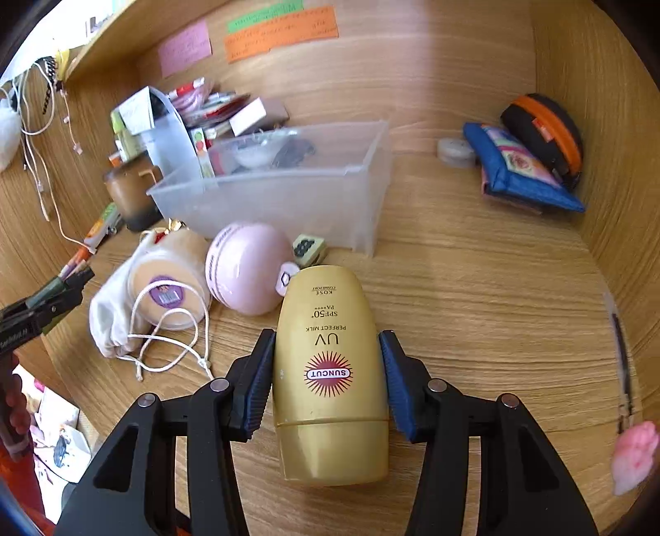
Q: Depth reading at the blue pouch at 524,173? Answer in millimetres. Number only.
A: 184
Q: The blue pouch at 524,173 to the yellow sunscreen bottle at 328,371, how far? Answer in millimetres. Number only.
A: 259
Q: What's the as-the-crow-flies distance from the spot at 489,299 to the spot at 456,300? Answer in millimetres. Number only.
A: 27
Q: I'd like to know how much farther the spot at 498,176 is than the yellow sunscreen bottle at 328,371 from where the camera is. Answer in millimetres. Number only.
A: 102
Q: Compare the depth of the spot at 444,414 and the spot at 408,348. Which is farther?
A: spot at 408,348
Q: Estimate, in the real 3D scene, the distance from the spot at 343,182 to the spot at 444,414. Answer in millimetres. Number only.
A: 149
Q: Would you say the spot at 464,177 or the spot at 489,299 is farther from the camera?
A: spot at 464,177
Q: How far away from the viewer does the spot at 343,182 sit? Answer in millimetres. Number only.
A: 166
